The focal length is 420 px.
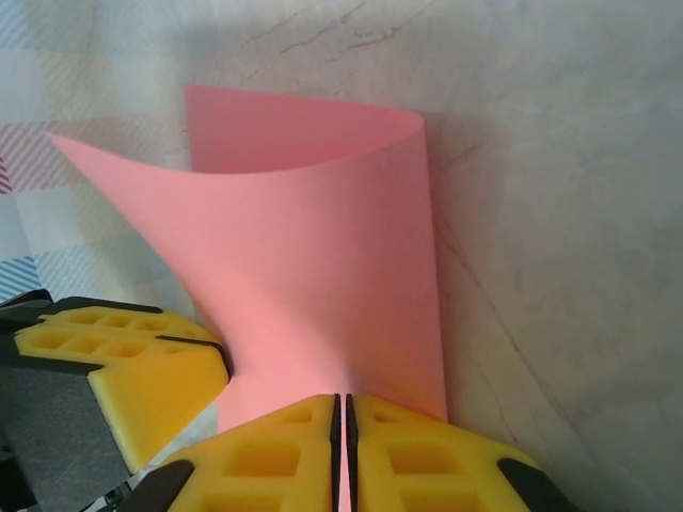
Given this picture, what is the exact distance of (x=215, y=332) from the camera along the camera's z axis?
0.145 m

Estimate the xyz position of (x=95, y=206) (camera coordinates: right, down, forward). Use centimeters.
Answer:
(-13.2, -2.8, 22.8)

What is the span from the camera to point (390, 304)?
0.076 meters

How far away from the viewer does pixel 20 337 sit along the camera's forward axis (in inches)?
5.17

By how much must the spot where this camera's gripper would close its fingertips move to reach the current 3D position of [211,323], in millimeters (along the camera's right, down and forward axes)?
(-44, -13, 49)

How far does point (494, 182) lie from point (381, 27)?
0.101 ft

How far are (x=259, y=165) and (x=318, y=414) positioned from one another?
0.191 ft

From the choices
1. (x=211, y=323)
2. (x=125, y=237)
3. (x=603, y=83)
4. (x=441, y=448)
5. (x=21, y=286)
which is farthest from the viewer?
(x=21, y=286)

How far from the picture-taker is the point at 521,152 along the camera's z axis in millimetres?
56

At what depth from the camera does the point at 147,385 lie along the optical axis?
12.4 cm

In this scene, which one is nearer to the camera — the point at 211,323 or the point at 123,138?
the point at 211,323

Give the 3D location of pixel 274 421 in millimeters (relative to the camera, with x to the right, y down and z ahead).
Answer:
(-11, 29, 75)

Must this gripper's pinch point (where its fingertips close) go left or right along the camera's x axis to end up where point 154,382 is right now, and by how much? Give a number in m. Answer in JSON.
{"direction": "left", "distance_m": 0.056}

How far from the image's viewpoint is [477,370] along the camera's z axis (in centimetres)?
7.0

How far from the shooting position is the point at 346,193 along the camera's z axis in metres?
0.071

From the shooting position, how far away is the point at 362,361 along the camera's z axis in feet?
0.285

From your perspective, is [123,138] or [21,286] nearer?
[123,138]

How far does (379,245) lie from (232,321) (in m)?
0.070

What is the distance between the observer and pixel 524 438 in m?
0.067

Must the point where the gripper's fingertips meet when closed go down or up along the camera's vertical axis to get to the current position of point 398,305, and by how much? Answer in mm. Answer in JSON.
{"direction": "up", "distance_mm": 26}

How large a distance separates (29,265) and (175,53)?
0.570 metres

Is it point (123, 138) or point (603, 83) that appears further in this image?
point (123, 138)

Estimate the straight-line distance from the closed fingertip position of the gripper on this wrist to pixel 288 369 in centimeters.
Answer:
2.7

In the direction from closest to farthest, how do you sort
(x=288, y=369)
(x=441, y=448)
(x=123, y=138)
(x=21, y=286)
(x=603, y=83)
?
(x=603, y=83) → (x=441, y=448) → (x=288, y=369) → (x=123, y=138) → (x=21, y=286)

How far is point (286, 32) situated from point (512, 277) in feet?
0.207

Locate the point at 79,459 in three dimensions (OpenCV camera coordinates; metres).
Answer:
(-0.076, 0.060, 0.123)

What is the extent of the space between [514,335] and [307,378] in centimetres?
6.0
